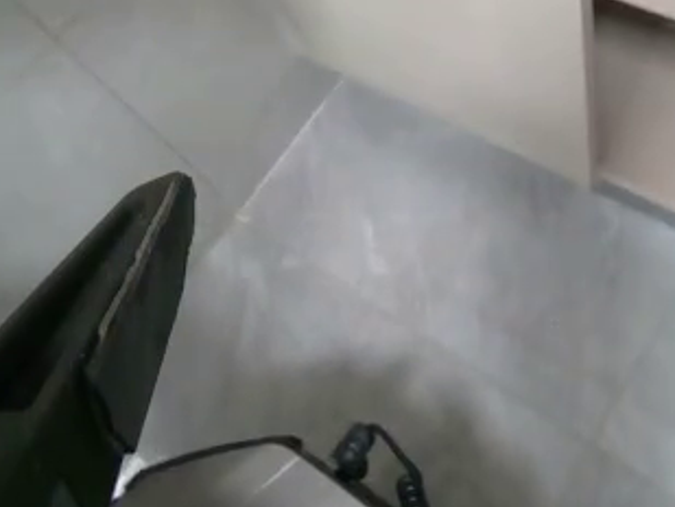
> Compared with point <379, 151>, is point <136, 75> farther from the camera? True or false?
False
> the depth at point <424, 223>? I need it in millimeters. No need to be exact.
~899 millimeters
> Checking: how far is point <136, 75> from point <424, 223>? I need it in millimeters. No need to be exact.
~379 millimeters
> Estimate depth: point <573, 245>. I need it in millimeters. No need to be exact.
~819 millimeters
